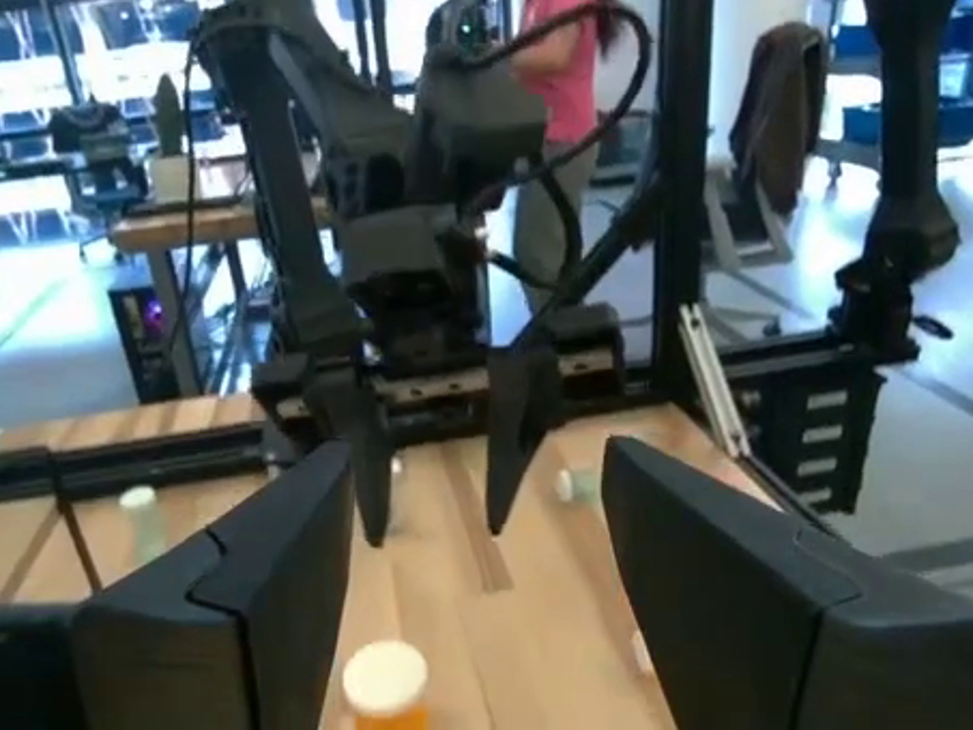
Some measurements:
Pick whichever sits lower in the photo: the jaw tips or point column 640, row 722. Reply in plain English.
In the photo, point column 640, row 722 appears lower than the jaw tips.
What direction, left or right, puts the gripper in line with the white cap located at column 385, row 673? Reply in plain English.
Should be left.
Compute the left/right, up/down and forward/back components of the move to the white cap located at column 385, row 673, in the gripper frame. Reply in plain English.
Shift 2.6 cm to the left, 23.6 cm down and 19.6 cm forward.
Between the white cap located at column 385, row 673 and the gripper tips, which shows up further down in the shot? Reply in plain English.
In the shot, the white cap located at column 385, row 673 appears further down.
